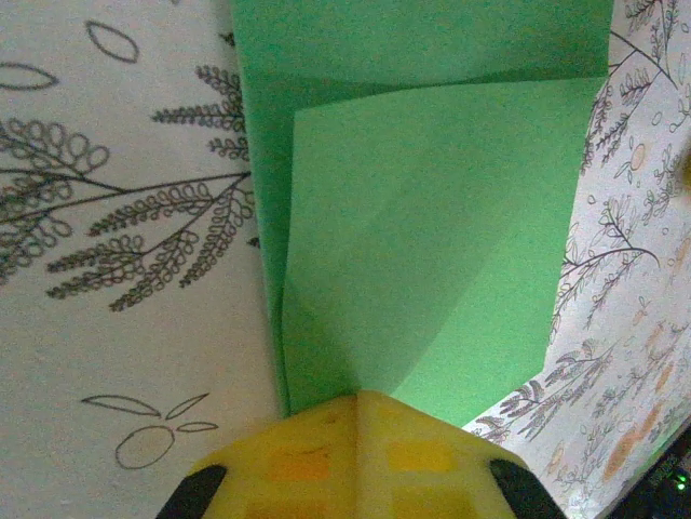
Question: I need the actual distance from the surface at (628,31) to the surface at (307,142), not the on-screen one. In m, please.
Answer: 0.102 m

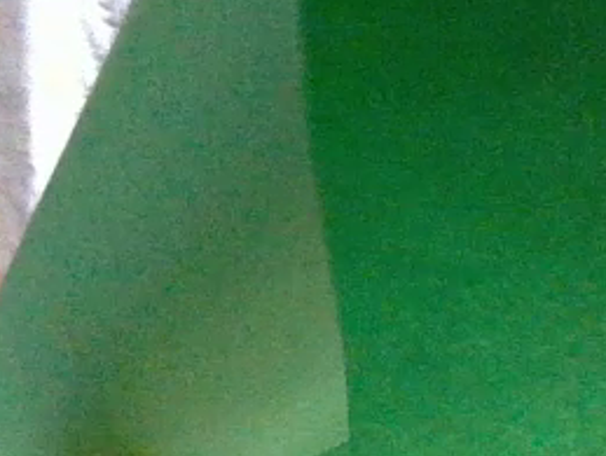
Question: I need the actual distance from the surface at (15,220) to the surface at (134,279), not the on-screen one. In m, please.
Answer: 0.322 m

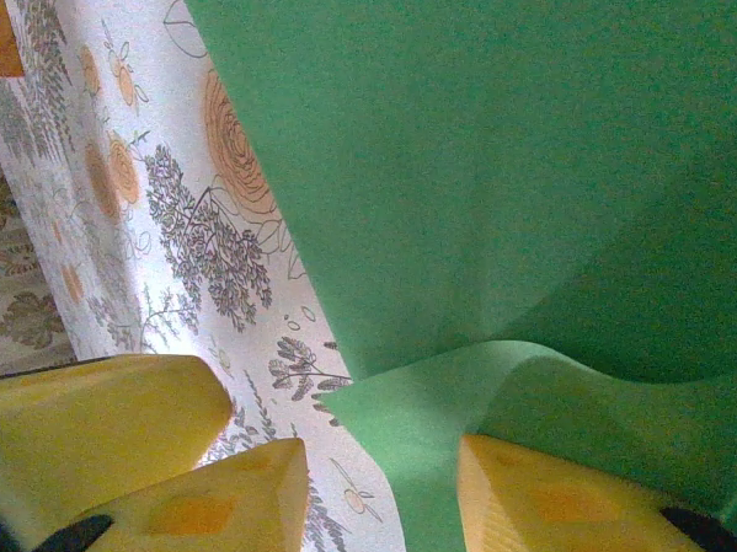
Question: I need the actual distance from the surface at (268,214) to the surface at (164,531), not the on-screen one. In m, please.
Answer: 0.077 m

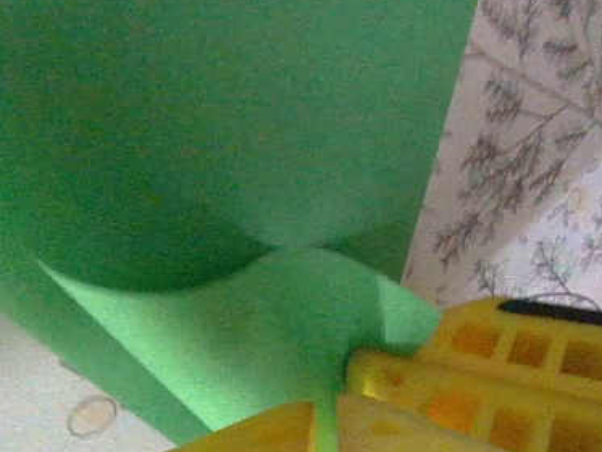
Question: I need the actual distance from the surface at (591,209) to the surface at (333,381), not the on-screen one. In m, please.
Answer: 0.121 m

